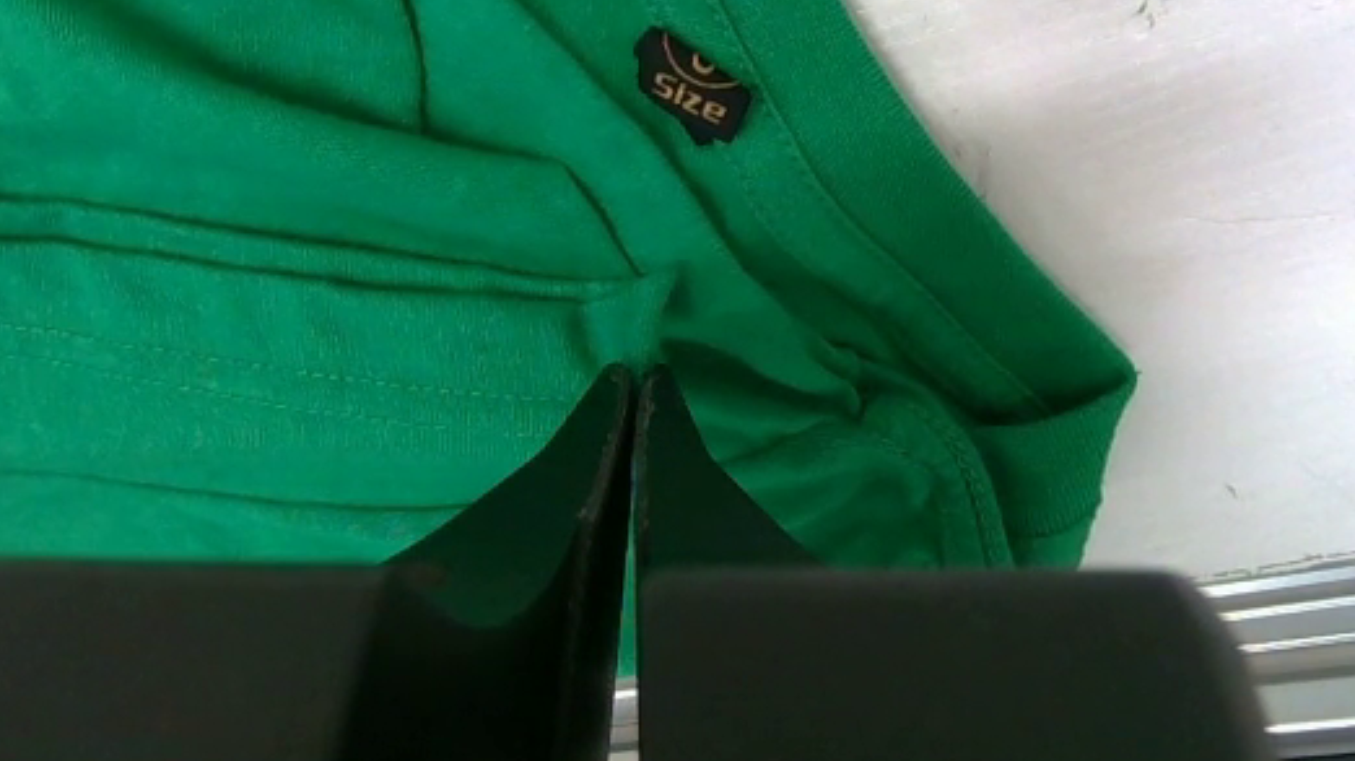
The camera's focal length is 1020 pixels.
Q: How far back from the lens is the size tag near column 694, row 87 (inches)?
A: 5.5 in
